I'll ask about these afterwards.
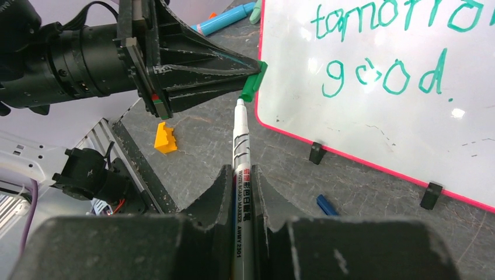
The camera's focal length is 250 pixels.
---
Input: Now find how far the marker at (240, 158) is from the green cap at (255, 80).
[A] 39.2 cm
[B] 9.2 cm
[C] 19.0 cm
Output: B
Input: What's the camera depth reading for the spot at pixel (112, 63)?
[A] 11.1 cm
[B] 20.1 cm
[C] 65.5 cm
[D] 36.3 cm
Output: B
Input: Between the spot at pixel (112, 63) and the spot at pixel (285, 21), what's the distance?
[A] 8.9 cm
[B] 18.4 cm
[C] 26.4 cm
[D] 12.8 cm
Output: C
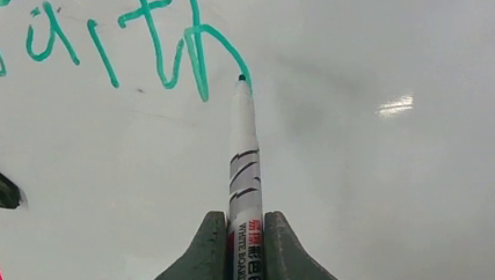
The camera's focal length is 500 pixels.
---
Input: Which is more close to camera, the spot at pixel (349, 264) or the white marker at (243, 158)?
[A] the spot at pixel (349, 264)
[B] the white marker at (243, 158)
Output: B
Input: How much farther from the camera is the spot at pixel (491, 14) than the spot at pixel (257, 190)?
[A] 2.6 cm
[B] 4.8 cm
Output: A
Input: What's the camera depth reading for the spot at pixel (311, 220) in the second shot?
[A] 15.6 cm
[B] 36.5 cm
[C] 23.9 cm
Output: C
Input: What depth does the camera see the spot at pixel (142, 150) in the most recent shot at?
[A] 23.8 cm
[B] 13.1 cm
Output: A
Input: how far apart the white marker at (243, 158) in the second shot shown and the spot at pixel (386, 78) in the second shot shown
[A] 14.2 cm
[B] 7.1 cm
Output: B
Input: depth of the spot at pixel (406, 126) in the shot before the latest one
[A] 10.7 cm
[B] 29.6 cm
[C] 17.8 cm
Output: B
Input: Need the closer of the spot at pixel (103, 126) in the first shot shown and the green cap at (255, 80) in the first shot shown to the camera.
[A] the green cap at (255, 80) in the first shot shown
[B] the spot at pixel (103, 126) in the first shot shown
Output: A
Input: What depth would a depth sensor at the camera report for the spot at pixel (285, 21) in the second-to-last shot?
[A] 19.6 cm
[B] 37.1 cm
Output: B
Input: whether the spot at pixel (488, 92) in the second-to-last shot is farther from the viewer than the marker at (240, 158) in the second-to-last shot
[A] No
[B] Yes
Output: B
